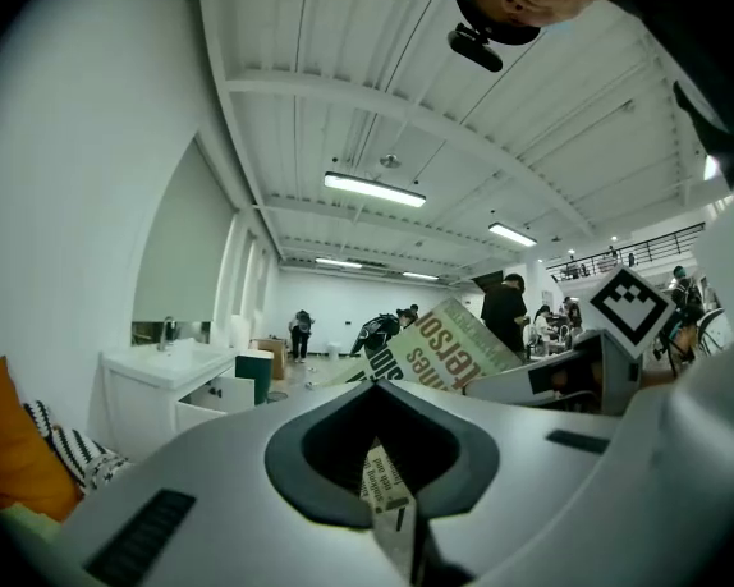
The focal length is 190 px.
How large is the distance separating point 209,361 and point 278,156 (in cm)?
223.6

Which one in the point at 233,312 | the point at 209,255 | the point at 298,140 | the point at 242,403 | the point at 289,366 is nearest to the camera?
the point at 242,403

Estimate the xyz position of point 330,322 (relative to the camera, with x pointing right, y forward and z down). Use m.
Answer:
(-0.916, 4.782, 0.742)

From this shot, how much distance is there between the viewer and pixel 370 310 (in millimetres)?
4966

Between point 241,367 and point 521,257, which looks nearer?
point 241,367

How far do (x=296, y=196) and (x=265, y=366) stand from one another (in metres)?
2.45

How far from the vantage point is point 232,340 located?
2828 mm

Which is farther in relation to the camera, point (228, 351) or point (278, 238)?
point (278, 238)

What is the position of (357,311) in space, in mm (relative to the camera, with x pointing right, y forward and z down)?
(-245, 4904, 459)

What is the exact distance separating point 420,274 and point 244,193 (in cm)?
403.0

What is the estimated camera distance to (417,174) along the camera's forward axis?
2.08 meters

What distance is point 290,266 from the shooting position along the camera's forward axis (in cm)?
453.2

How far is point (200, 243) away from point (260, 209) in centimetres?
124.7

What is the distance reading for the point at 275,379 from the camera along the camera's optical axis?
3048 millimetres

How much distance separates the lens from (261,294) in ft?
13.43

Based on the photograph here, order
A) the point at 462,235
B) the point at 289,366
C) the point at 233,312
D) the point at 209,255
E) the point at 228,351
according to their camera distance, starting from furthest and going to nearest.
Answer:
the point at 289,366
the point at 462,235
the point at 233,312
the point at 209,255
the point at 228,351

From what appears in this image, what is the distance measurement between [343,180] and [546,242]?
14.148ft

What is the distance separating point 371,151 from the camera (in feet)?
5.91

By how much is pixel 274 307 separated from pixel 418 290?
3.73 meters

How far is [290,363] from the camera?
4.21 metres

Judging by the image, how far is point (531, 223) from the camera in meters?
2.60

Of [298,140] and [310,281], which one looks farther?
[310,281]

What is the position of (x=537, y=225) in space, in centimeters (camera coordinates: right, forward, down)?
(305.4, 263.2, -119.7)
